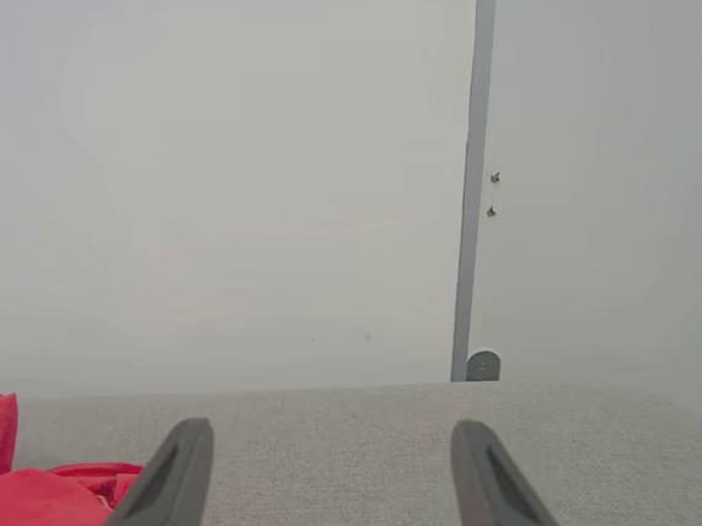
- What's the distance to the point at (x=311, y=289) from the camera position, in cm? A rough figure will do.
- Around 67 cm.
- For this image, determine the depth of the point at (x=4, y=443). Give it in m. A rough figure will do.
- Around 0.31 m.
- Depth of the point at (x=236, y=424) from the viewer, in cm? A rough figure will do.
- Around 45 cm.
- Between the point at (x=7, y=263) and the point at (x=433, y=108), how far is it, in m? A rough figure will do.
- Around 0.47 m.
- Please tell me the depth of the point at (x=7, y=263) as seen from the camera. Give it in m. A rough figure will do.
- Around 0.64 m.
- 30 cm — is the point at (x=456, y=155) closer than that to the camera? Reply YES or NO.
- NO.
